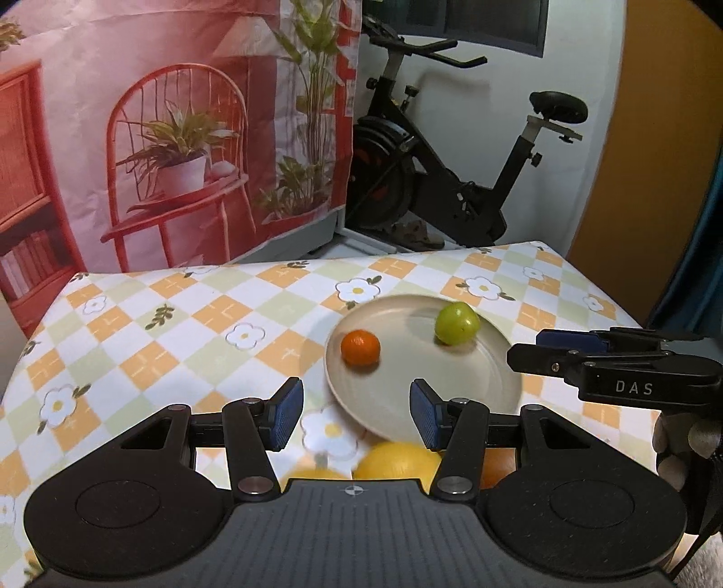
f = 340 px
[request] I'm trying to figure out how much farther back the spot at pixel (475, 53) is than the spot at pixel (435, 372). Any idea? In meters, please.
[reply] 0.727
[request] Which one is deeper in the image, the spot at pixel (160, 242) or the spot at pixel (275, 225)?
[reply] spot at pixel (275, 225)
[request] Out of the spot at pixel (462, 330) and the spot at pixel (246, 59), which one is the farther away?
[reply] spot at pixel (246, 59)
[request] What's the camera depth reading for the spot at pixel (471, 223)? In meters, please.
[reply] 1.216
[request] I'd like to know the distance between the spot at pixel (462, 330) and the spot at pixel (160, 242). In meters, please.
[reply] 0.755
